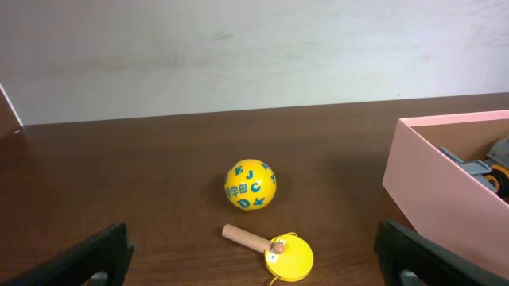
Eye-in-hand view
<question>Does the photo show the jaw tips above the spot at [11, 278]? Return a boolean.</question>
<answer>true</answer>
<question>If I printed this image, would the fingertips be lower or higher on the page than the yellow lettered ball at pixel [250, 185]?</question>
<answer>lower</answer>
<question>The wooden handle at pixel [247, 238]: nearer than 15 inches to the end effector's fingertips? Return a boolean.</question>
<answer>true</answer>
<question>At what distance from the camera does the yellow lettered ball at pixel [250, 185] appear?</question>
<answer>approx. 11.9 inches</answer>
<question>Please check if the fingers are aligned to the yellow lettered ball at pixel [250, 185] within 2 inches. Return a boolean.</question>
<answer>false</answer>
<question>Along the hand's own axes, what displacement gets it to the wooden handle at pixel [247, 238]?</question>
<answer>left by 0.3 inches, down by 5.7 inches, forward by 5.4 inches</answer>
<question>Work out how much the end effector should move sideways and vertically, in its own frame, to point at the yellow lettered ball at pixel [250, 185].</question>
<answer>left by 0.2 inches, down by 4.1 inches</answer>
